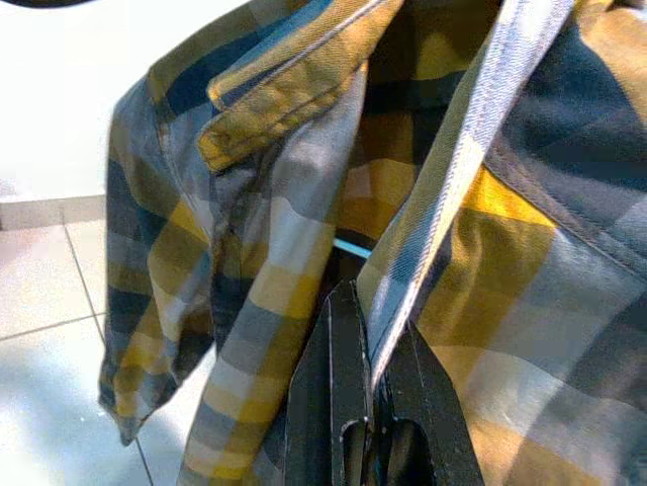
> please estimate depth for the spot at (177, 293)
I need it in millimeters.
Roughly 280 millimeters from the viewpoint.
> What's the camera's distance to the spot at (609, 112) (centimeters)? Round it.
It's 9 centimeters away.
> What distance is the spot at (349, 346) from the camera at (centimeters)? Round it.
Roughly 8 centimeters.
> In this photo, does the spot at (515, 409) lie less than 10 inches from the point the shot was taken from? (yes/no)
yes
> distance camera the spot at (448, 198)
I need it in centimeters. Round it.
7 centimeters.
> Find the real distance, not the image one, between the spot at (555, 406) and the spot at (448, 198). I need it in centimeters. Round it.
Roughly 7 centimeters.
